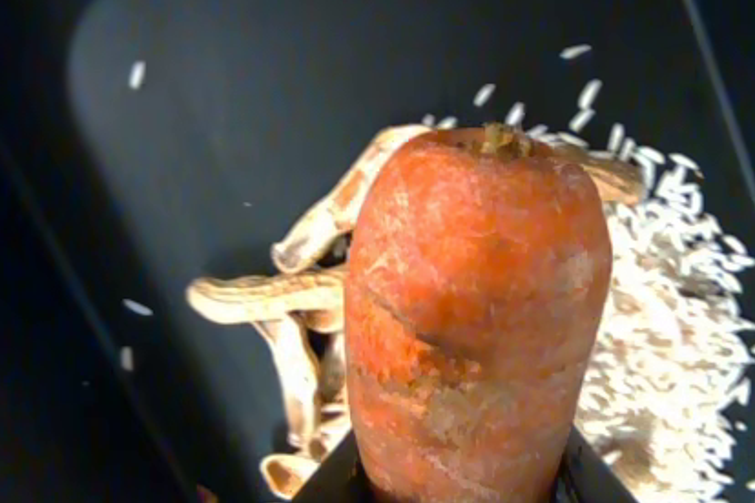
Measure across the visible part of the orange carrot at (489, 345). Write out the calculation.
True size ~ 2.9 cm
Edges: (345, 345), (591, 345)
Apparent size = 591 - 345 = 246 px
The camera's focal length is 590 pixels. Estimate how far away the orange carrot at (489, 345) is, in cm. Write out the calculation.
Distance = focal length * true size / apparent size = 590 * 2.9 / 246 = 7.0 cm
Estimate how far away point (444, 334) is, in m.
0.064
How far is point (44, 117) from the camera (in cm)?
14.3
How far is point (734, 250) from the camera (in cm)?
14.8
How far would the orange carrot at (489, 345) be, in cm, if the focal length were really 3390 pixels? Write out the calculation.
Distance = focal length * true size / apparent size = 3390 * 2.9 / 246 = 40.0 cm
